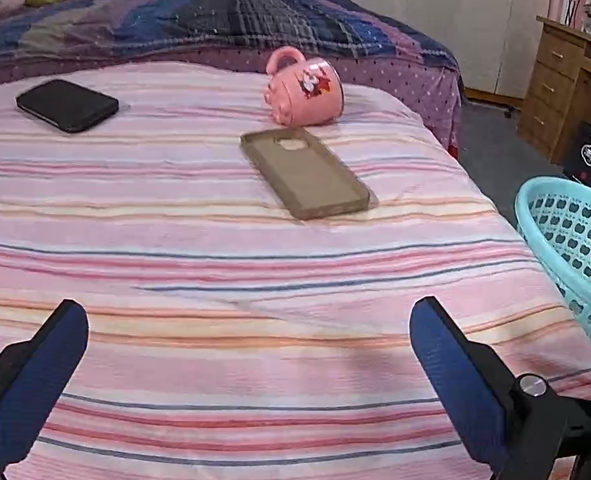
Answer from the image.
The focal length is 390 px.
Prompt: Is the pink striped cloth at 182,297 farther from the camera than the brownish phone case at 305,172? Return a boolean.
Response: False

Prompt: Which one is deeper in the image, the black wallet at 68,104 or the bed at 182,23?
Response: The bed.

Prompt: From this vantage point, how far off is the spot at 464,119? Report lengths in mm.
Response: ~2113 mm.

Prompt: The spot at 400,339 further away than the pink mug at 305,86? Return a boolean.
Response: False

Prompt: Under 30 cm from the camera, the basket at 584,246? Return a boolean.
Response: False

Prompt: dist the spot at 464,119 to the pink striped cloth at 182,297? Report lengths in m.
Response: ~2.288 m.

